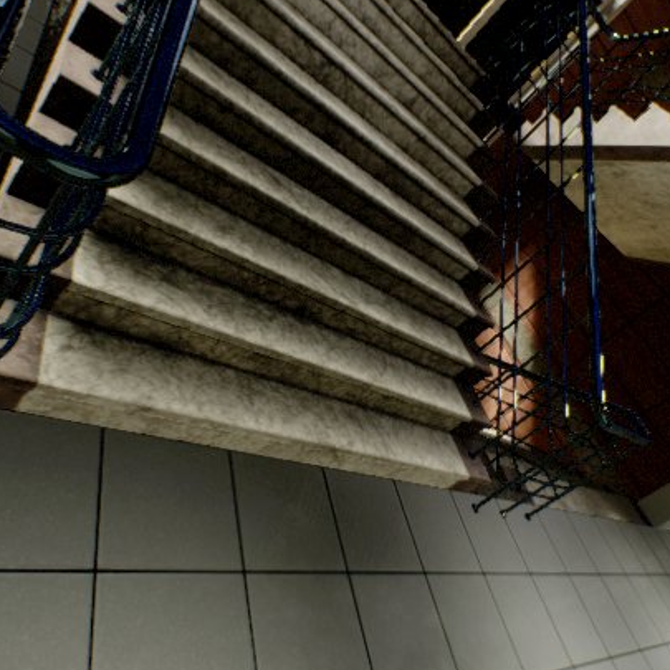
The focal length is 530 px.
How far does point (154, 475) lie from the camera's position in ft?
6.40

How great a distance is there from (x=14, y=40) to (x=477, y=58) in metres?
6.51

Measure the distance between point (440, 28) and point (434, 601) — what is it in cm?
365

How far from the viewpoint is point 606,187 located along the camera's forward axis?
459 centimetres

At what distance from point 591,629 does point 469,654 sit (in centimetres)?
132

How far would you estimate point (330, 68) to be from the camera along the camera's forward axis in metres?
2.91

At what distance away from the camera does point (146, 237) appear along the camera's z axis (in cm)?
210

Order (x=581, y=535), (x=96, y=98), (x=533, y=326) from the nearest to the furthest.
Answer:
(x=96, y=98)
(x=581, y=535)
(x=533, y=326)

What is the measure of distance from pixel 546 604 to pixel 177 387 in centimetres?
248

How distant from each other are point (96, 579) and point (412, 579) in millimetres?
1391

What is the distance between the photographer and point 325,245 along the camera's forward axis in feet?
8.84

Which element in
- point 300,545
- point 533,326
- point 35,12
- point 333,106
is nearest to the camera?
point 300,545

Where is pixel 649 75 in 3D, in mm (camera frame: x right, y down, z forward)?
(4299, -3553, 6732)

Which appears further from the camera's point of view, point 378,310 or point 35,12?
point 35,12

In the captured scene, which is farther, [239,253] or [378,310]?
[378,310]

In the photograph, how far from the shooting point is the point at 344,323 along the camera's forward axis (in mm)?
2721

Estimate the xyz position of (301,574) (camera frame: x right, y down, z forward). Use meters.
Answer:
(-0.11, 0.91, 2.07)

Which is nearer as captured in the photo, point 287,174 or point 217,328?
point 217,328

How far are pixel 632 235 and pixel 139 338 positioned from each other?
17.2 ft

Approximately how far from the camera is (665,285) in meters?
5.81

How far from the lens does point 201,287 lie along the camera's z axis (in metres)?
2.23

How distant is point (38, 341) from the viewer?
179 cm

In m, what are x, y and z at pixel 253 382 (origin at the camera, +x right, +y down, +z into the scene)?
(-0.34, 0.20, 2.34)
